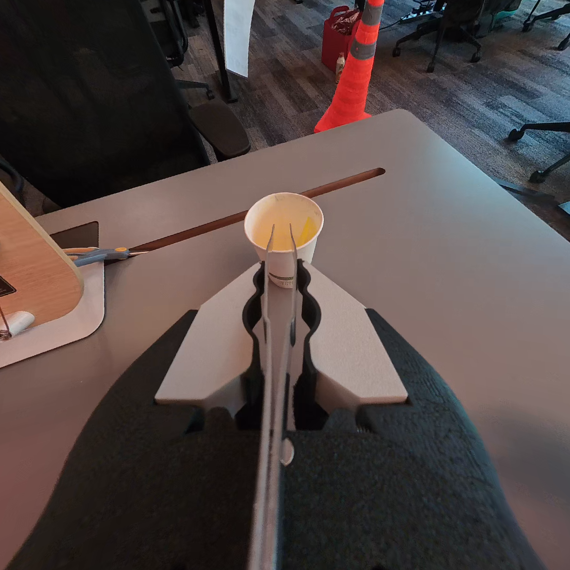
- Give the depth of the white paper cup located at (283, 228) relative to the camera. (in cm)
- 30.7 centimeters.
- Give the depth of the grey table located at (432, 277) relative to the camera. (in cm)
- 34.5 centimeters.
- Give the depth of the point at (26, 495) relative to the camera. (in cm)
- 25.9 centimeters.
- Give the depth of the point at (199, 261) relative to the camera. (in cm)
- 38.8 centimeters.
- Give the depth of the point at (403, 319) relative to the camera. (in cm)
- 32.0 centimeters.
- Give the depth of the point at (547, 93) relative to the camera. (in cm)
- 167.8 centimeters.
